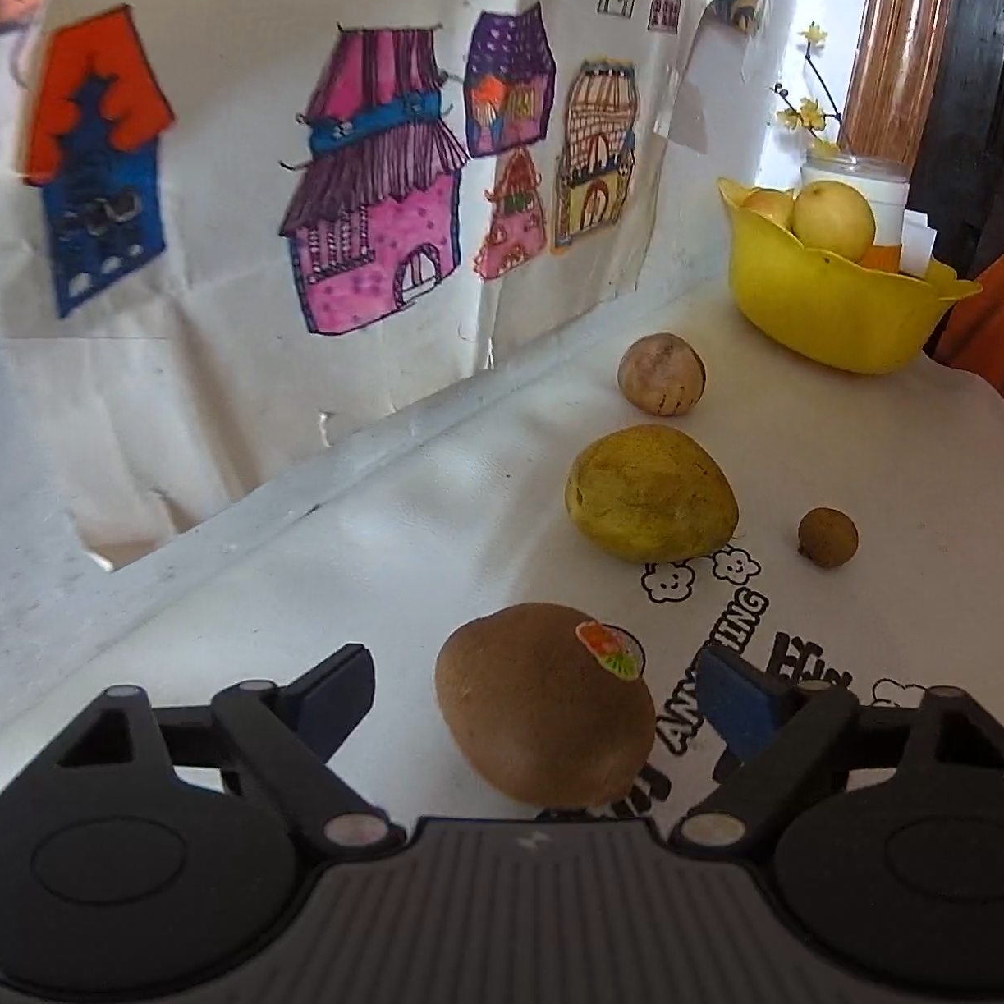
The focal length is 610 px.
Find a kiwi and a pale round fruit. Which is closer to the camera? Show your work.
Kiwi: at (546, 705), depth ≈ 14.8 cm
Pale round fruit: at (662, 374), depth ≈ 31.7 cm
Depths: 14.8 < 31.7
Closer: kiwi
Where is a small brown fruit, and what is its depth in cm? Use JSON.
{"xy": [827, 538], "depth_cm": 25.3}
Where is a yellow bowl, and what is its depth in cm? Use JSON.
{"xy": [841, 307], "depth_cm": 35.6}
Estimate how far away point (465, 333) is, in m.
0.258
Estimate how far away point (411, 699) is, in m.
0.191
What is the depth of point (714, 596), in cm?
24.2
